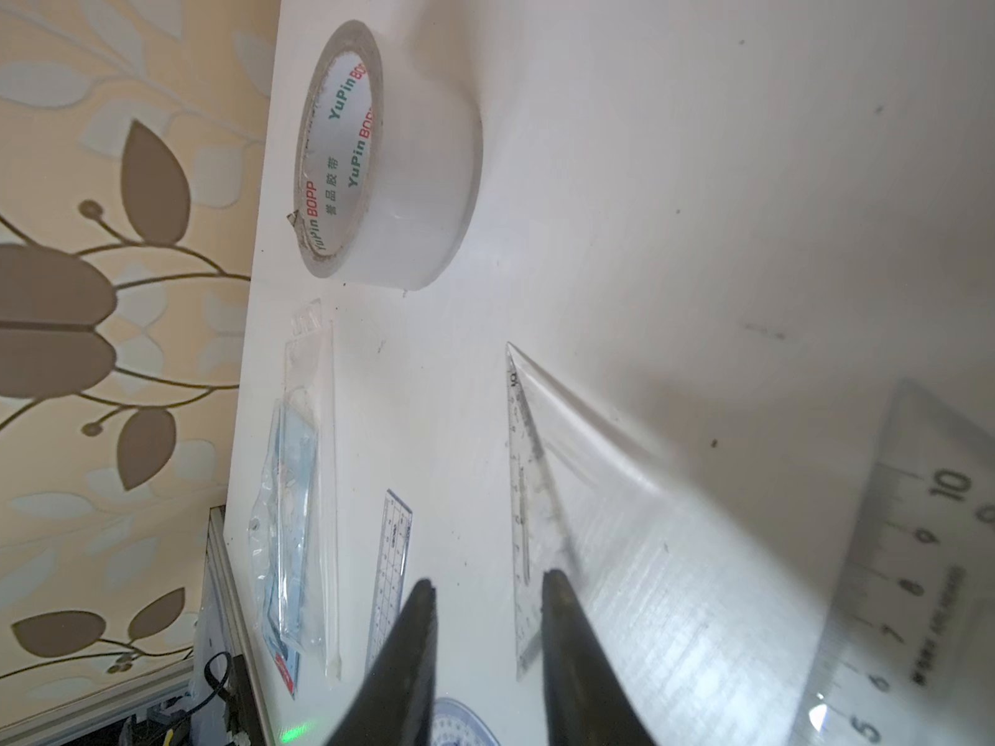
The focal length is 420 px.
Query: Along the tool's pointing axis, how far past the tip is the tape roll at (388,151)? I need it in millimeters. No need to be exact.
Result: 99 millimetres
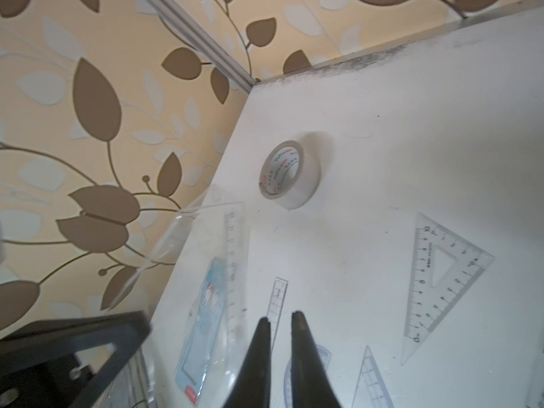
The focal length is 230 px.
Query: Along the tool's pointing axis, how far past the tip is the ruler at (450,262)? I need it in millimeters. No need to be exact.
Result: 107 millimetres
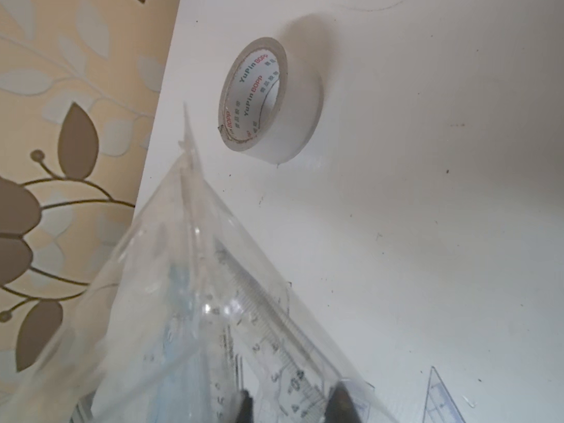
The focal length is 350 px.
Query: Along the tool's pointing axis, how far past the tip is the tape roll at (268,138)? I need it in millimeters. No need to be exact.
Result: 223 millimetres
